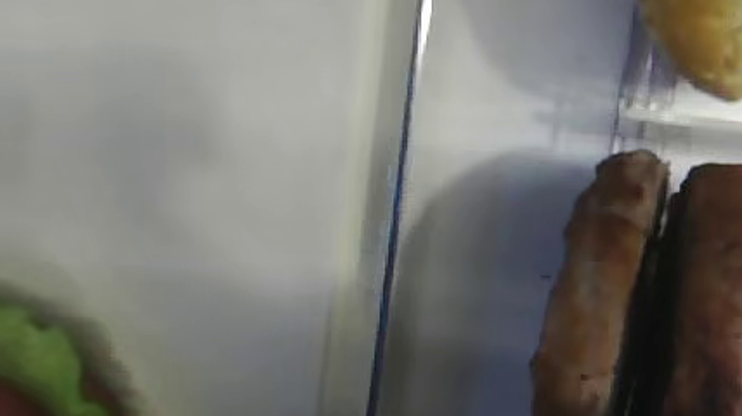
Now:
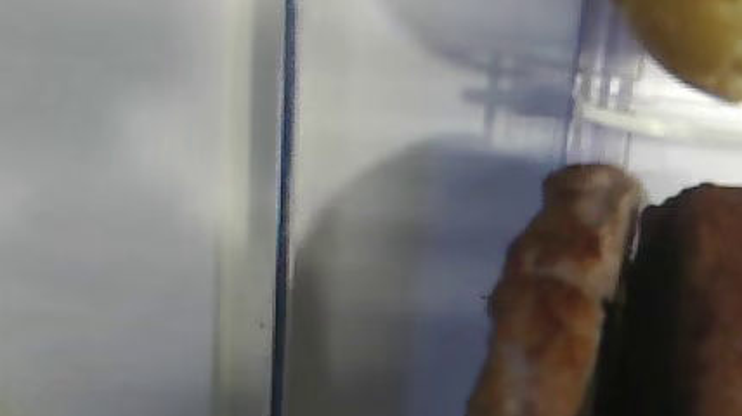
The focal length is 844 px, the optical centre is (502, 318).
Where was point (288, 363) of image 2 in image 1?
[386, 327]
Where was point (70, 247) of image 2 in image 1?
[227, 228]
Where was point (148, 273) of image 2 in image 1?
[284, 250]
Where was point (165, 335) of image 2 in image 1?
[292, 300]
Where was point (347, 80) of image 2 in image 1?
[448, 105]
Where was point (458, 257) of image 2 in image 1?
[525, 245]
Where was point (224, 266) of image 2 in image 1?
[343, 246]
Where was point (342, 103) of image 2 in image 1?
[442, 122]
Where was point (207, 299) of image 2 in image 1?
[327, 272]
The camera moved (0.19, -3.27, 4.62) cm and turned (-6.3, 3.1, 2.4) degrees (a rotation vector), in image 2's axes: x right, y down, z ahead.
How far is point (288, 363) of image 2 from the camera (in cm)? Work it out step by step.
Match in image 1: (386, 327)
Lens distortion: small
With the camera's turn undone = (386, 327) rotated by (6.3, -3.1, -2.4) degrees = (337, 239)
Shift in y = 239 - 363 = -124 px
Pixels from centre = 239 - 318 = -79 px
Depth = (focal length * move down - pixels from centre * move ahead) / shift = (844 * (-3.27) - (-79) * 4.62) / (-124) = (-2759.88 - (-364.98)) / (-124) = -2394.9 / (-124) = 19.3 cm
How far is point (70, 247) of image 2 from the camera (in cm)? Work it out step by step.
Match in image 1: (227, 228)
Lens distortion: small
With the camera's turn undone = (227, 228) rotated by (6.3, -3.1, -2.4) degrees = (164, 143)
Shift in y = 143 - 247 = -104 px
Pixels from centre = 143 - 318 = -175 px
Depth = (focal length * move down - pixels from centre * move ahead) / shift = (844 * (-3.27) - (-175) * 4.62) / (-104) = (-2759.88 - (-808.5)) / (-104) = -1951.38 / (-104) = 18.8 cm
